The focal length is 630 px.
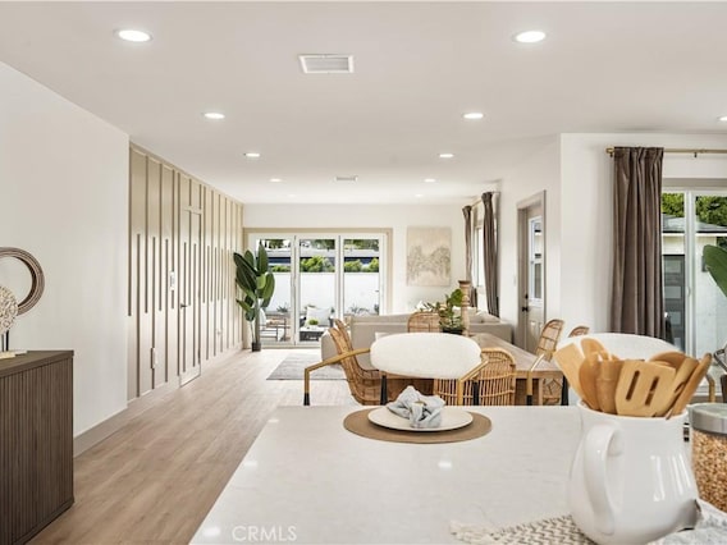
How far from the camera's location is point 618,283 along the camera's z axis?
5237 mm

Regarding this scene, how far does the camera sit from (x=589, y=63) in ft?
11.7

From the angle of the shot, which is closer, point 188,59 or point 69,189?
point 188,59

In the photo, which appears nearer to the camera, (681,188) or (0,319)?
(0,319)

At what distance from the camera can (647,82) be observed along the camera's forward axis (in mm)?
3933

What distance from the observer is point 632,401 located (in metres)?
0.82

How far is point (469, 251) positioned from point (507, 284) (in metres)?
2.74

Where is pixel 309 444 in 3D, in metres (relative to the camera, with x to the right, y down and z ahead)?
(-0.12, 0.37, 1.34)

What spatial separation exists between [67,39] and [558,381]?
3.42 meters

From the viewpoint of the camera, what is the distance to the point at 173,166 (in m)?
7.06

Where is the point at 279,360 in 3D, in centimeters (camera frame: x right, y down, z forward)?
(-128, 134, 958)

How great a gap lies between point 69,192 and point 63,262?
0.50 meters

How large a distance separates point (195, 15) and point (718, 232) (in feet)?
16.2

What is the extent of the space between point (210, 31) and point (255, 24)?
0.25 meters

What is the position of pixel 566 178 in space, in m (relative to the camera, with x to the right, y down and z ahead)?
(1.77, -0.82, 5.43)

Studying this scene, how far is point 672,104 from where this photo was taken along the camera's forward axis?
14.6 feet

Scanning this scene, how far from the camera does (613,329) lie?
5285 mm

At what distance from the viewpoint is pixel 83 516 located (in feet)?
11.2

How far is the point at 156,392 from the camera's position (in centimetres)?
641

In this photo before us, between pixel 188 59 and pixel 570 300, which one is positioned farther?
pixel 570 300

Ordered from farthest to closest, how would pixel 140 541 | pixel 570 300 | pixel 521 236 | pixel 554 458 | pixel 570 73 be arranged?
pixel 521 236 → pixel 570 300 → pixel 570 73 → pixel 140 541 → pixel 554 458

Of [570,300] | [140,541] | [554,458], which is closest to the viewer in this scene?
[554,458]

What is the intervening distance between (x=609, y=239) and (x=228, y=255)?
6404mm
